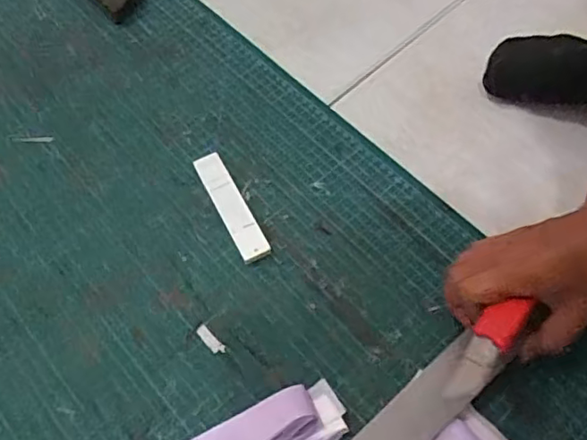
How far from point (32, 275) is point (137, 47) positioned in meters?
0.27

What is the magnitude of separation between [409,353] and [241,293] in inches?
5.79

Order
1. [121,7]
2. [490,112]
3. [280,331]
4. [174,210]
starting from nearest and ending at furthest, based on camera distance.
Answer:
[280,331], [174,210], [490,112], [121,7]

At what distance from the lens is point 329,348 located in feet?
1.57

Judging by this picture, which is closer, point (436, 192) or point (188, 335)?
point (188, 335)

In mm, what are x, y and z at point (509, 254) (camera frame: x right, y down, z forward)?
(159, 25, 438)

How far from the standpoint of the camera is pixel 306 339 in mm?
482

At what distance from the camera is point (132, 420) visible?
453mm

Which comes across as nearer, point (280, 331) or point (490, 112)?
point (280, 331)

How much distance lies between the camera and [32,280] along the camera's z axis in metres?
0.51

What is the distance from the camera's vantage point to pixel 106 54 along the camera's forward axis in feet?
2.07

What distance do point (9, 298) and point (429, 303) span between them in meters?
0.36

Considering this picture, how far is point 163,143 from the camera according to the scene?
1.889ft

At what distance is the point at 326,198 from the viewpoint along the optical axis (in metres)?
0.55

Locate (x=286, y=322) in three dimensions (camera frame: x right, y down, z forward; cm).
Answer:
(-0.6, 8.4, 48.9)

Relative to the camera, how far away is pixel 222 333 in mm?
488

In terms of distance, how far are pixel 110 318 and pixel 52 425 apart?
0.09 metres

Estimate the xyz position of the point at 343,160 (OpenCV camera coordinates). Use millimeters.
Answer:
(48, -58, 574)

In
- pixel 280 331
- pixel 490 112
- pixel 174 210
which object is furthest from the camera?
pixel 490 112

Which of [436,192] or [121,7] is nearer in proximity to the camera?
[436,192]

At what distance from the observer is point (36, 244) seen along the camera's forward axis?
20.79 inches

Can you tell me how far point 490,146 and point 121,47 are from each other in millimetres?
398

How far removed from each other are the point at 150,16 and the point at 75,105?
0.14 meters
